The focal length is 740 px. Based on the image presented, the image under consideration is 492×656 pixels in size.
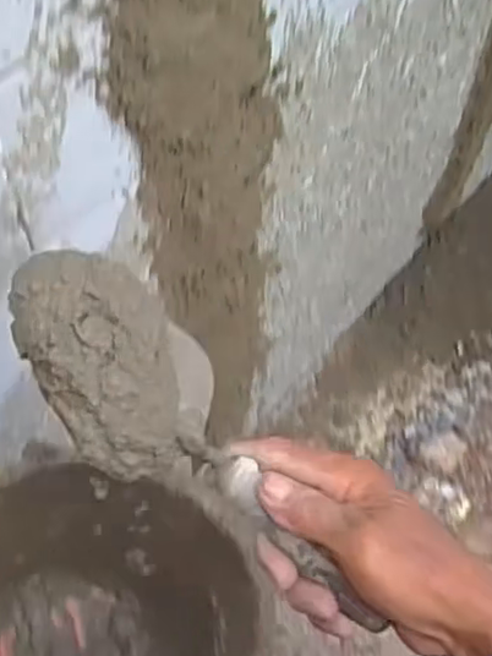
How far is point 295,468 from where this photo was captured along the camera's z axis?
433 millimetres

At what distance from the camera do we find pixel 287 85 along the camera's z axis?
0.885 meters

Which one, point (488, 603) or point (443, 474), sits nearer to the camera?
point (488, 603)

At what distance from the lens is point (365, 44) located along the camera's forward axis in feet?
3.232

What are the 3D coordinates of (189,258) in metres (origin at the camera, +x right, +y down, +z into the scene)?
(-0.072, -0.089, 0.936)

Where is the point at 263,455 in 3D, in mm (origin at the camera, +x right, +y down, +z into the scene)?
(11, 74, 442)

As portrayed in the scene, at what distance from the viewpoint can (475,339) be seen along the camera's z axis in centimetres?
183.9

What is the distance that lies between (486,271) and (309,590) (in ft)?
5.372

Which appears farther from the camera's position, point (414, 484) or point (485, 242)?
point (485, 242)

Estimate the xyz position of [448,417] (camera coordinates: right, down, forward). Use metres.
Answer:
(0.470, 0.206, 1.740)

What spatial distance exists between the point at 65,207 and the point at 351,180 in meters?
0.673

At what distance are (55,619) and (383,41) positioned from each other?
84.1 centimetres

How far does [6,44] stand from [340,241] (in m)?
0.936

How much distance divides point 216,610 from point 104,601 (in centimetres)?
17.4

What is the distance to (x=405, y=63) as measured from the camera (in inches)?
44.49

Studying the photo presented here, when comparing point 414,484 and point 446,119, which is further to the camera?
point 414,484

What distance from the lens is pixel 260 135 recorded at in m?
0.877

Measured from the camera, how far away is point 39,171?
63.2 cm

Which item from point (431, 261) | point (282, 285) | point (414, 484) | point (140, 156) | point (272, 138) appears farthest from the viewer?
point (431, 261)

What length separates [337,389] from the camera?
176.7cm

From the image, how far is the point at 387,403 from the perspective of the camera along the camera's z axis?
175.2 centimetres

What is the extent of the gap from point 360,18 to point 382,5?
49 mm

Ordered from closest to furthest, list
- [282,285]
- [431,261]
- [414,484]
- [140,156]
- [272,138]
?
[140,156], [272,138], [282,285], [414,484], [431,261]
